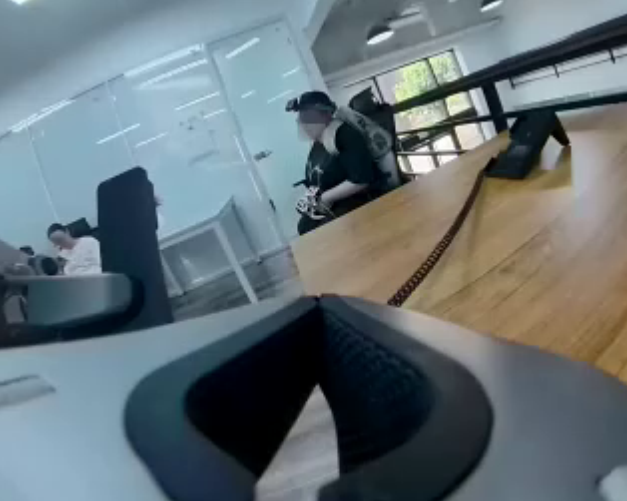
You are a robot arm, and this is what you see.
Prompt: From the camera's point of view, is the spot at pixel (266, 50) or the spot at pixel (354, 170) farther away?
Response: spot at pixel (266, 50)

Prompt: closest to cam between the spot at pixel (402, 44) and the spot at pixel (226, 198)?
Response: spot at pixel (226, 198)

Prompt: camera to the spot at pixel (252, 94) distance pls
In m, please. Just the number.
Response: 2.72

